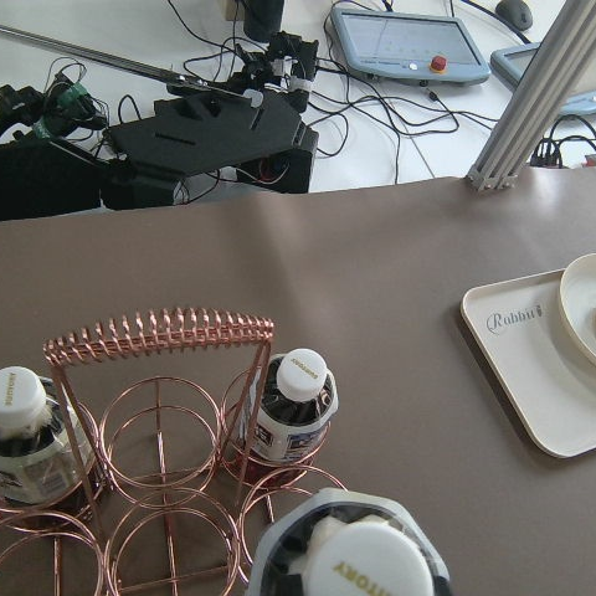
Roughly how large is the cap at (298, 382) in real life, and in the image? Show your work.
True size ≈ 3.3 cm
Endpoints: (292, 400), (309, 351)
Size in the image = √((309 - 292)² + (400 - 351)²) = 52 px
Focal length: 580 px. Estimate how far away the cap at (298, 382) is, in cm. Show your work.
Depth = focal length × true size / size in the image = 580 × 3.3 / 52 = 36.8 cm
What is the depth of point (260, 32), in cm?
112.5
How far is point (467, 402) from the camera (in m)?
0.622
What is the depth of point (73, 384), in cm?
54.5
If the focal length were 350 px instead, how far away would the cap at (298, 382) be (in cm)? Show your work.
Depth = focal length × true size / size in the image = 350 × 3.3 / 52 = 22.2 cm
